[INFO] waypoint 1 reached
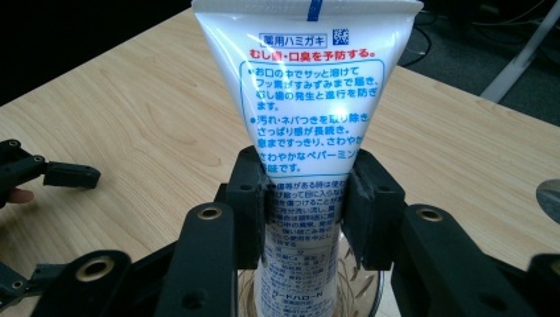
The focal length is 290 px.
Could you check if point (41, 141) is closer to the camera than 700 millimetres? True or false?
true

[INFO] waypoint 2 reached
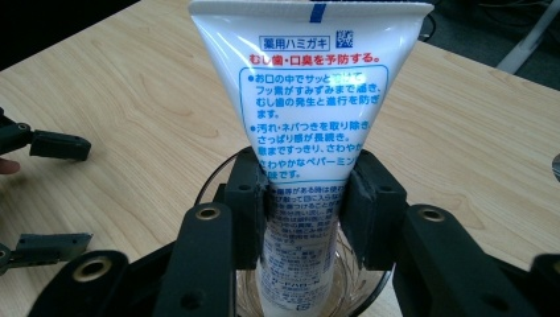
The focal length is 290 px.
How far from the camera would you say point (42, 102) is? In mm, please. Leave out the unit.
310

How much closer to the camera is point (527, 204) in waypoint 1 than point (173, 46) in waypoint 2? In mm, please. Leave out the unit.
118

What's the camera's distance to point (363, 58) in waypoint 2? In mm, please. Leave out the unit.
73

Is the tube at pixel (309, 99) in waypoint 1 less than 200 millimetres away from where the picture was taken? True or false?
true

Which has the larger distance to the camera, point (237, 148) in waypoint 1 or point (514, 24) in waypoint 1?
point (514, 24) in waypoint 1

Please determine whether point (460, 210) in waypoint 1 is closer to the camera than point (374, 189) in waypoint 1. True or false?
false

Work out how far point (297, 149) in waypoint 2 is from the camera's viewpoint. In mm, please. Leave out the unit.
81

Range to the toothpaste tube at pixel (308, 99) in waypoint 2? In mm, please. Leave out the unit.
76

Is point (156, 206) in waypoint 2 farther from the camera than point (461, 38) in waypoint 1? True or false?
false

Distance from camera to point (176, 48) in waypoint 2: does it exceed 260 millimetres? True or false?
true

